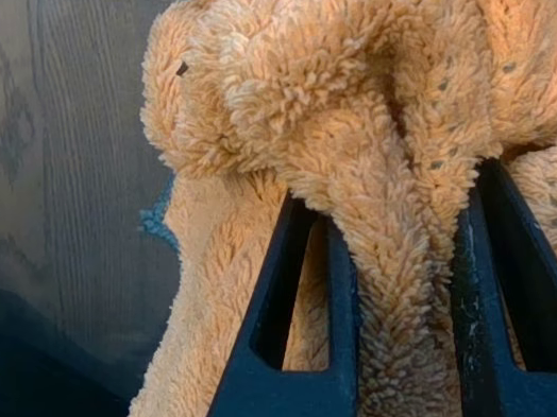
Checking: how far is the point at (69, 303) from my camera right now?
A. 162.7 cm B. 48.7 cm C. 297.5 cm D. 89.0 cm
B

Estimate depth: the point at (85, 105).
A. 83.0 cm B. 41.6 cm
B

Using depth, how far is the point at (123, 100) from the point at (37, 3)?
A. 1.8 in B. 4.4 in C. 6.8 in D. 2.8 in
D

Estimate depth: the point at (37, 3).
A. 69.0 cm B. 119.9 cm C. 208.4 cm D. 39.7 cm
D

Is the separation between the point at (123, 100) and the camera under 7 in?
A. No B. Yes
A

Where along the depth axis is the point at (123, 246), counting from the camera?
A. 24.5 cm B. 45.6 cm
B

